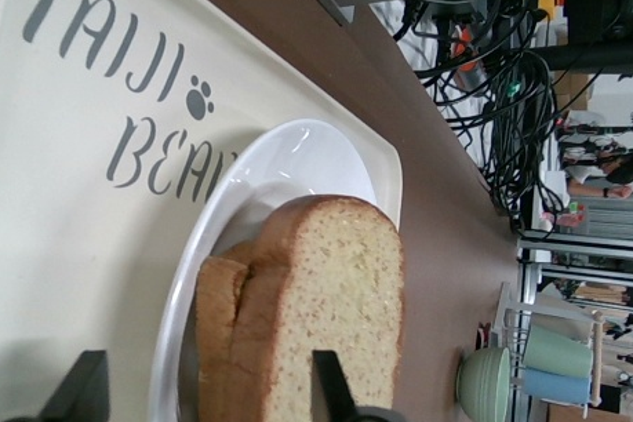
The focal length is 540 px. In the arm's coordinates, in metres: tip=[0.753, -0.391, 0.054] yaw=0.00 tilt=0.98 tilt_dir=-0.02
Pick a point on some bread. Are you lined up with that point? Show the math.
Bread: at (323, 287)
Going straight down, the gripper lands at: (145, 354)
Offset right in the image ~ 0.069 m
Offset up in the image ~ 0.009 m
Image right, in the arm's axes = (cos(yaw), sin(yaw)) = (cos(0.00), sin(0.00)) = (1.000, 0.000)
Image up, in the arm's axes = (-sin(yaw), cos(yaw)) = (0.000, 1.000)
Move = offset right * image right + offset up * image up = 0.069 * (1.000, 0.000) + 0.009 * (0.000, 1.000) = (0.069, 0.009) m
New position = tip + move = (0.753, -0.391) + (0.069, 0.009) = (0.822, -0.382) m
Distance to move = sqrt(0.069**2 + 0.009**2) = 0.070 m
Lined up (within 0.02 m)? 0.070 >= 0.02, so no
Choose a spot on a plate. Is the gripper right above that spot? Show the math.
Plate: at (304, 156)
Going straight down, the gripper lands at: (145, 354)
Offset right in the image ~ 0.124 m
Offset up in the image ~ 0.057 m
Image right, in the arm's axes = (cos(yaw), sin(yaw)) = (cos(0.00), sin(0.00)) = (1.000, 0.000)
Image up, in the arm's axes = (-sin(yaw), cos(yaw)) = (0.000, 1.000)
Move = offset right * image right + offset up * image up = 0.124 * (1.000, 0.000) + 0.057 * (0.000, 1.000) = (0.124, 0.057) m
New position = tip + move = (0.753, -0.391) + (0.124, 0.057) = (0.877, -0.334) m
Distance to move = sqrt(0.124**2 + 0.057**2) = 0.136 m
Lined up (within 0.02 m)? 0.136 >= 0.02, so no
